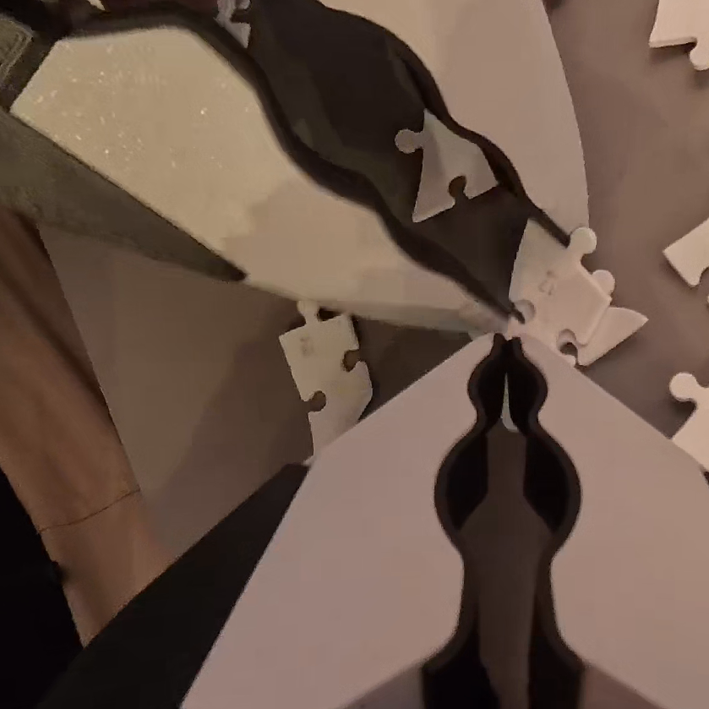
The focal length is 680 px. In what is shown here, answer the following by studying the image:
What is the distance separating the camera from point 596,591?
7.1 centimetres

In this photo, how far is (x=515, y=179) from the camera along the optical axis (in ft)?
0.426

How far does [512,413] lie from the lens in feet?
0.419

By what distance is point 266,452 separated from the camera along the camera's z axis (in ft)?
0.651

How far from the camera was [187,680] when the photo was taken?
2.76 inches

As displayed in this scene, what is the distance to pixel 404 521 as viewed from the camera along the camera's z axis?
85 millimetres
